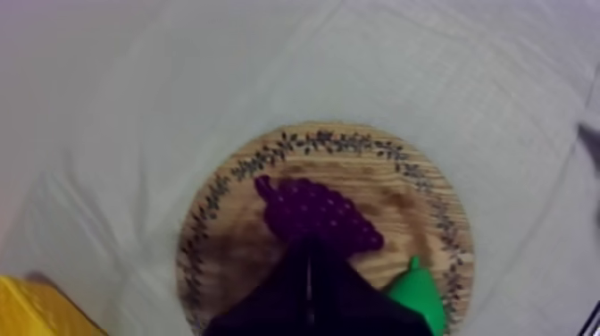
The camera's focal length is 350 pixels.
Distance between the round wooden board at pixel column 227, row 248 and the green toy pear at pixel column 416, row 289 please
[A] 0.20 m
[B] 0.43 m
[A] 0.20 m
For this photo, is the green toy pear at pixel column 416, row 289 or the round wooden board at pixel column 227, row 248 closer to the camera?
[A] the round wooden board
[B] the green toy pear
[B] the green toy pear
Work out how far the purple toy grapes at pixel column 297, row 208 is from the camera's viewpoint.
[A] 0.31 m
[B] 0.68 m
[A] 0.31 m
